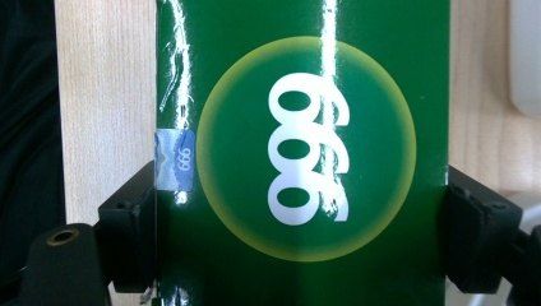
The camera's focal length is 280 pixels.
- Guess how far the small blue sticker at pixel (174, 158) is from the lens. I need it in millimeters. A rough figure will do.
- 74 mm
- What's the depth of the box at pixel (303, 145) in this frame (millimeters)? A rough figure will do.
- 73 mm
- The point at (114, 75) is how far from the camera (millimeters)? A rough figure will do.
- 145 mm
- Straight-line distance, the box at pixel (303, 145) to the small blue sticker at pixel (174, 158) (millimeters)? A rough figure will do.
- 34 mm
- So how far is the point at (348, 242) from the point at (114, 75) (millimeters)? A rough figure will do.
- 141 mm
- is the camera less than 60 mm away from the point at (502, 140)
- no
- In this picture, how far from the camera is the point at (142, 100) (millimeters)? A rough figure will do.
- 146 mm
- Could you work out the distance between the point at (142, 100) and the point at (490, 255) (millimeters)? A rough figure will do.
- 154 mm
